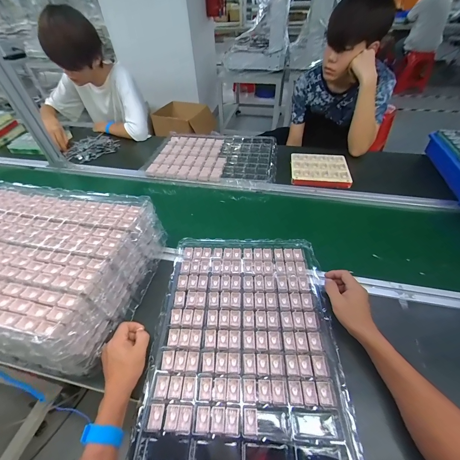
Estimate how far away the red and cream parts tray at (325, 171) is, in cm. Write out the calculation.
Endpoints: (291, 171), (350, 173)
True size ≈ 21.5 cm
Size in pixels = √((350 - 291)² + (173 - 171)²) = 59 px
Focal length ≈ 230 px
Distance from the camera = focal length · true size / size in pixels = 230 · 21.5 / 59 = 83.8 cm
